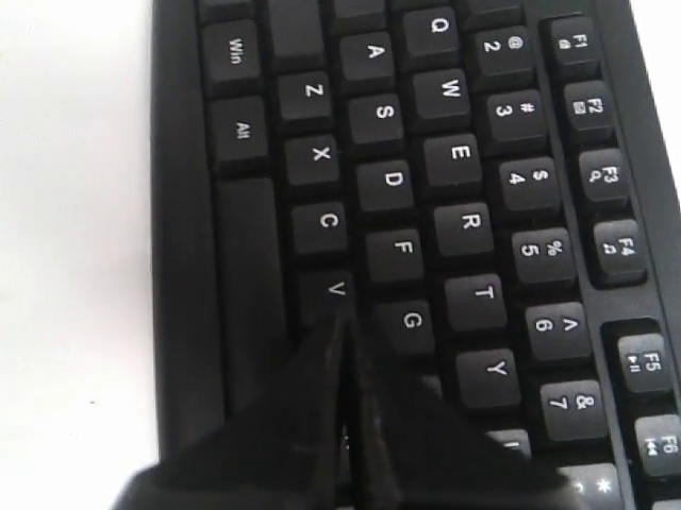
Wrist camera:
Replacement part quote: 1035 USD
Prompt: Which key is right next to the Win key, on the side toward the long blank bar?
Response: the Alt key

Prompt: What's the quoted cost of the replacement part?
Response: The replacement part is quoted at 1035 USD.

Prompt: What is the distance between the camera and the keyboard at column 457, row 153, in m? Tell me briefly.
Response: About 0.145 metres.

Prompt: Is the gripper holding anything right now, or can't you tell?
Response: It doesn't appear to be gripping anything; its fingers are over the keys, but whether they touch them isn't clear.

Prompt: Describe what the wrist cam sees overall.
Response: A black computer keyboard with white lettering fills most of the view, turned sideways on a plain white surface. Dark, blurry gripper fingers come in from the bottom and cover some of the keys.

